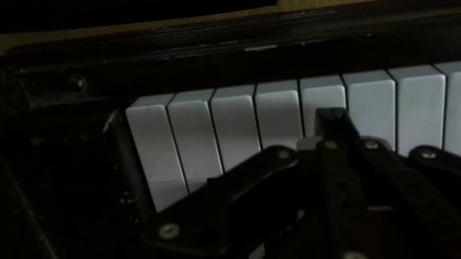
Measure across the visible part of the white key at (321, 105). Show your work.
True size ≈ 2.2 cm
Endpoints: (302, 107), (345, 103)
Apparent size = √((345 − 302)² + (107 − 103)²) = 43 px
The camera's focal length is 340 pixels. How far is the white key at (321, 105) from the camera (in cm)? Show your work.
Depth = focal length × true size ÷ apparent size = 340 × 2.2 ÷ 43 = 17.4 cm
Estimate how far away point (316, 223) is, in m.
0.088
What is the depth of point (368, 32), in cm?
17.5
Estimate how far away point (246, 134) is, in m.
0.179
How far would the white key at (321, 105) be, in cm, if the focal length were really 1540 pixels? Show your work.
Depth = focal length × true size ÷ apparent size = 1540 × 2.2 ÷ 43 = 78.8 cm
